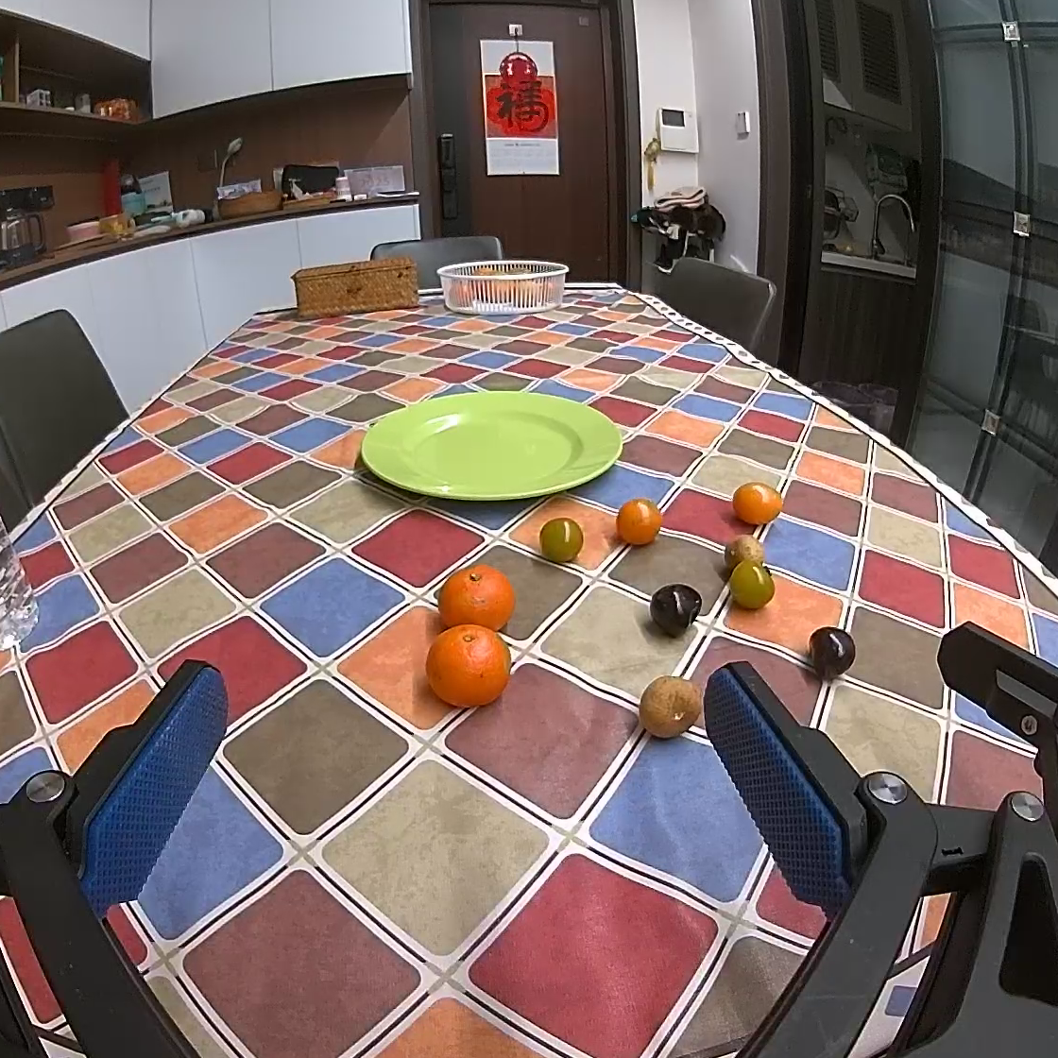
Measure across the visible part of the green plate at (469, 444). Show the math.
Actual span ≈ 21.7 cm
Edge pixels: (362, 445), (621, 445)
Span in the image = 621 − 362 = 259 px
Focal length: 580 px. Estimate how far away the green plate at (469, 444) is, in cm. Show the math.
Distance = focal length × actual span / span in the image = 580 × 21.7 / 259 = 48.6 cm
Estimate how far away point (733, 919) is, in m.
0.155
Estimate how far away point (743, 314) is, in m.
0.821
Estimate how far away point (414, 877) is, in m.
0.187
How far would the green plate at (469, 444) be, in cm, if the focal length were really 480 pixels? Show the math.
Distance = focal length × actual span / span in the image = 480 × 21.7 / 259 = 40.2 cm
